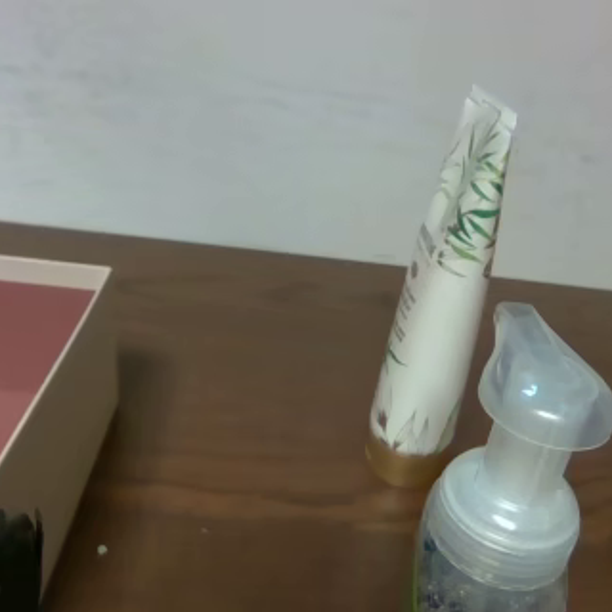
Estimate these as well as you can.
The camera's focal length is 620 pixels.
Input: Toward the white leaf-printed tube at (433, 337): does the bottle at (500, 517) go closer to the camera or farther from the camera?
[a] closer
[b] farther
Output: b
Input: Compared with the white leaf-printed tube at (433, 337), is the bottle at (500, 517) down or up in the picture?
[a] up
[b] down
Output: b
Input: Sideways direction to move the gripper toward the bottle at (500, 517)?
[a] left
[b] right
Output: b
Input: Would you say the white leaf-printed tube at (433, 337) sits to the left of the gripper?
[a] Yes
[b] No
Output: b
